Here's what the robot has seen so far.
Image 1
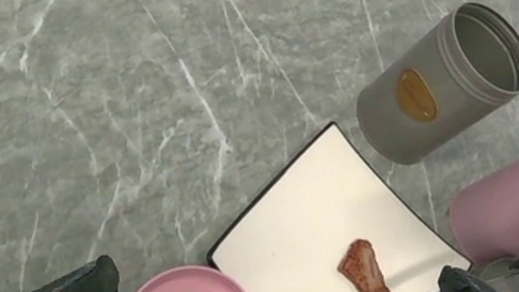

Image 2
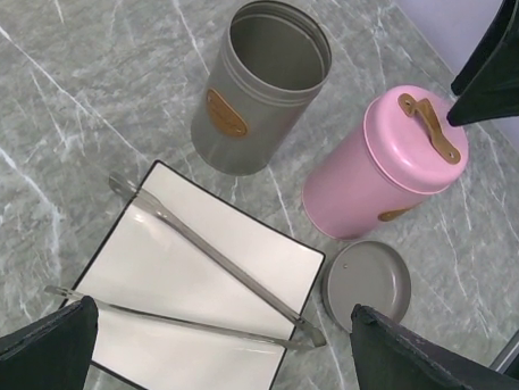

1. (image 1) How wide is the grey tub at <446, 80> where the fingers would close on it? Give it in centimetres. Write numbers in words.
ten centimetres
